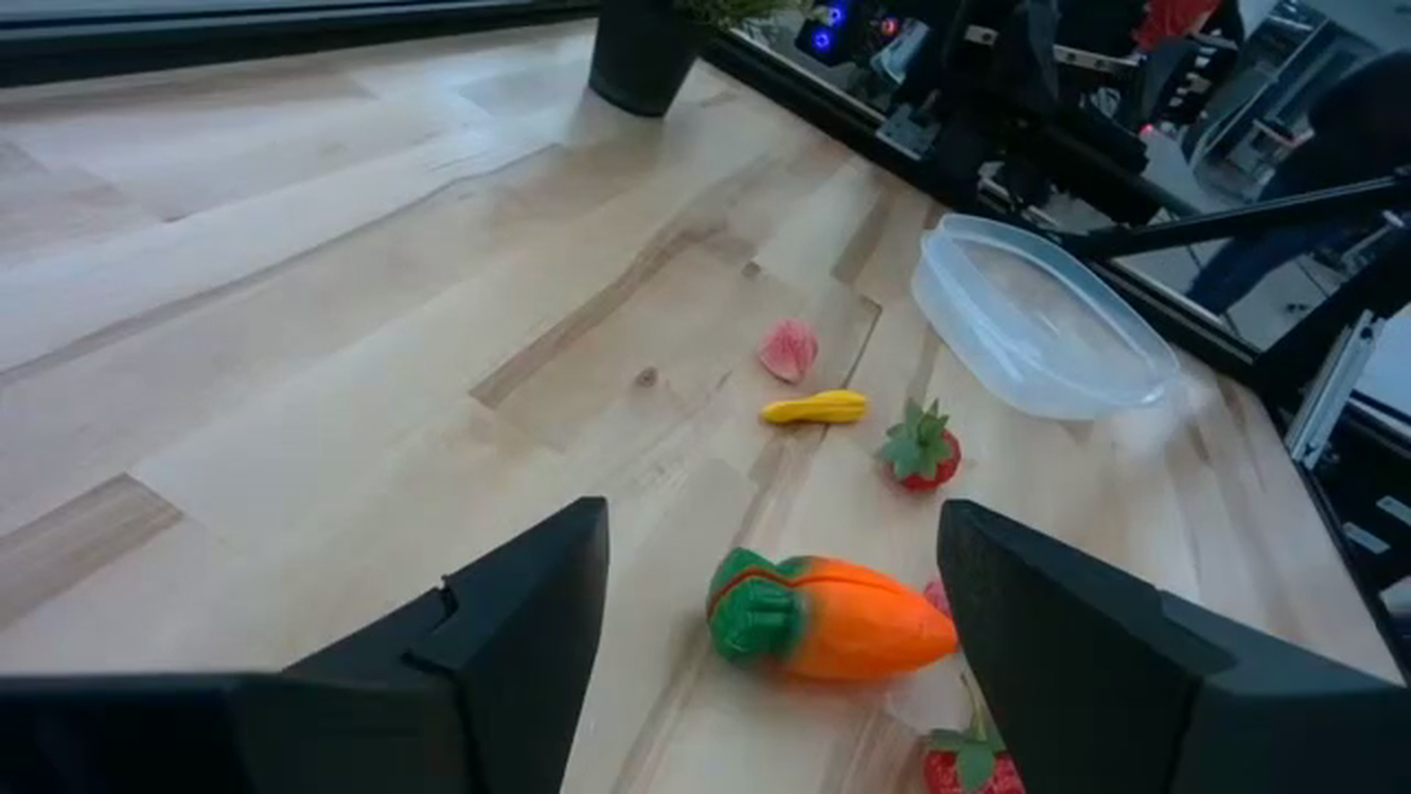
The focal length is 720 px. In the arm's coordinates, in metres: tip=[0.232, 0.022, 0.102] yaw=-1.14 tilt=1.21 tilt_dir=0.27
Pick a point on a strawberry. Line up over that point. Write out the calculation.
Strawberry: pixel (920, 448)
Going straight down, the gripper lands: below the picture
Gap right in the picture ~ 0.138 m
Gap up in the picture ~ 0.164 m
Picture right, in the arm's axes = (cos(yaw), sin(yaw)) = (cos(-1.14), sin(-1.14)) = (0.418, -0.909)
Picture up, in the arm's axes = (-sin(yaw), cos(yaw)) = (0.909, 0.418)
Move = gap right * picture right + gap up * picture up = 0.138 * (0.418, -0.909) + 0.164 * (0.909, 0.418) = (0.207, -0.057) m
Target = tip + move = (0.232, 0.022) + (0.207, -0.057) = (0.439, -0.035) m
Distance to move = sqrt(0.207**2 + (-0.057)**2) = 0.215 m
Lined up before moving (within 0.02 m)? 0.215 >= 0.02, so no
